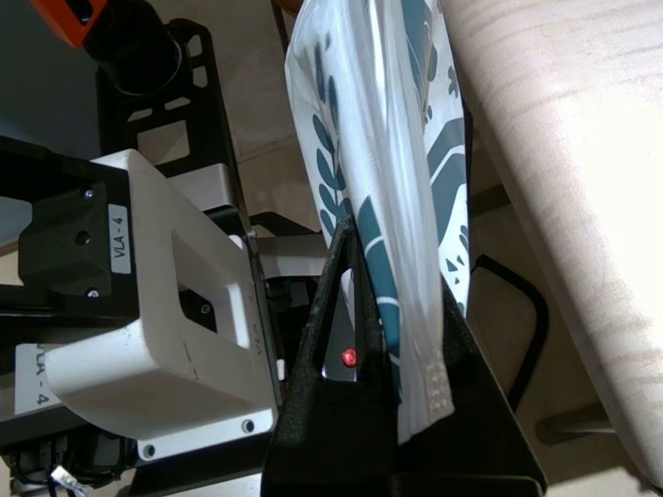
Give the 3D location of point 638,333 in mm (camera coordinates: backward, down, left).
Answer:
(-261, 44, -159)

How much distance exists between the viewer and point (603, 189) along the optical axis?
284mm

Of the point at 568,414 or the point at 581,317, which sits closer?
the point at 581,317

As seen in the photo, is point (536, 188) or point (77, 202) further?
point (536, 188)

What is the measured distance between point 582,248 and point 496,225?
2.707 ft

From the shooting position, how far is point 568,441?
36.02 inches

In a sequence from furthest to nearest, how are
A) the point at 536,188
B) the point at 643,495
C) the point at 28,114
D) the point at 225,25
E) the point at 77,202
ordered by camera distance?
the point at 225,25
the point at 28,114
the point at 643,495
the point at 536,188
the point at 77,202

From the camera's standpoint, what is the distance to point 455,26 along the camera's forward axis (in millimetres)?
359

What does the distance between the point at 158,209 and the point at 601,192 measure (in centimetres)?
26.6

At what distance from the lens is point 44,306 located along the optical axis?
0.230 metres

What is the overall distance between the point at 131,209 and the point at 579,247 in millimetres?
254

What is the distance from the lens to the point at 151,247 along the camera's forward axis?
300 millimetres

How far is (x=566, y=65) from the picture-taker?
31.1 cm

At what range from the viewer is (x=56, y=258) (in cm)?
26.5

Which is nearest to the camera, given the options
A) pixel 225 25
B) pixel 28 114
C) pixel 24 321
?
pixel 24 321

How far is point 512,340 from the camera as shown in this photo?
994 millimetres

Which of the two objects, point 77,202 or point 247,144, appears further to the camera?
point 247,144

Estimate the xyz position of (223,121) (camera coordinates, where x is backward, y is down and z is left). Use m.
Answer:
(-0.602, -0.150, 0.128)

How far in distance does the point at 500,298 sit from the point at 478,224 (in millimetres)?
170

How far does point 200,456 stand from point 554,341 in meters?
0.748

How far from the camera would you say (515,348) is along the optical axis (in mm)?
988

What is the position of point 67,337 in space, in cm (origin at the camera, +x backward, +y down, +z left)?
(-25.5, 4.4, 13.2)

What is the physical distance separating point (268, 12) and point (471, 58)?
1.285m
